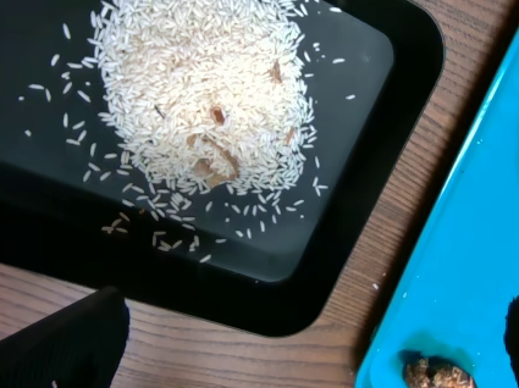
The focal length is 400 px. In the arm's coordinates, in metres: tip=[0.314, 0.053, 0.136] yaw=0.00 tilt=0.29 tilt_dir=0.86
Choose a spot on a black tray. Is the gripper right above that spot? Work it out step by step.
Black tray: pixel (31, 215)
Where the gripper would land: (271, 170)
Gap right in the image ≈ -0.128 m
Gap up in the image ≈ -0.019 m
Image right, in the arm's axes = (cos(yaw), sin(yaw)) = (cos(0.00), sin(0.00)) = (1.000, 0.000)
Image up, in the arm's axes = (-sin(yaw), cos(yaw)) = (0.000, 1.000)
Move = gap right × image right + gap up × image up = -0.128 × (1.000, 0.000) + (-0.019) × (0.000, 1.000) = (-0.128, -0.019) m
New position = tip + move = (0.314, 0.053) + (-0.128, -0.019) = (0.186, 0.034) m
Distance to move = √((-0.128)² + (-0.019)²) = 0.129 m
Lined up (within 0.02 m)? 0.129 ≥ 0.02, so no
